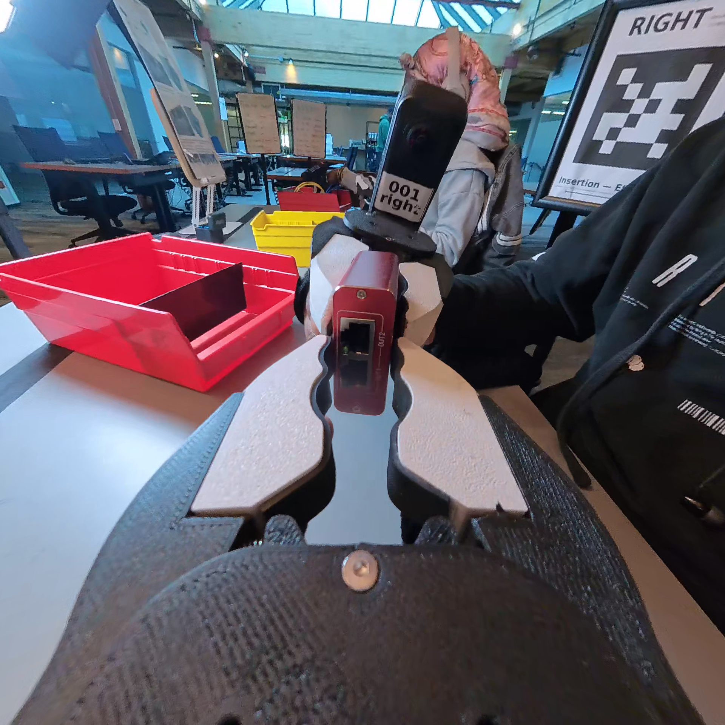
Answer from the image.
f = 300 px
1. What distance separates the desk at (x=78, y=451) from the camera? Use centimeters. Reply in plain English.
In this image, the depth of the desk at (x=78, y=451) is roughly 27.1 centimeters.
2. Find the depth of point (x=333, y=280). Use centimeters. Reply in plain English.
Point (x=333, y=280) has a depth from the camera of 15.7 centimeters.
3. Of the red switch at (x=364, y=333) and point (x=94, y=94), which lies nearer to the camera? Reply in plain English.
From the camera's viewpoint, the closer of the red switch at (x=364, y=333) and point (x=94, y=94) is the red switch at (x=364, y=333).
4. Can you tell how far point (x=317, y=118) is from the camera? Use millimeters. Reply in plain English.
In this image, the depth of point (x=317, y=118) is roughly 2146 millimeters.
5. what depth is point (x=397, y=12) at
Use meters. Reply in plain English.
In this image, the depth of point (x=397, y=12) is roughly 4.932 meters.
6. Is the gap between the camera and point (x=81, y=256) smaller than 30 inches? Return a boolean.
True
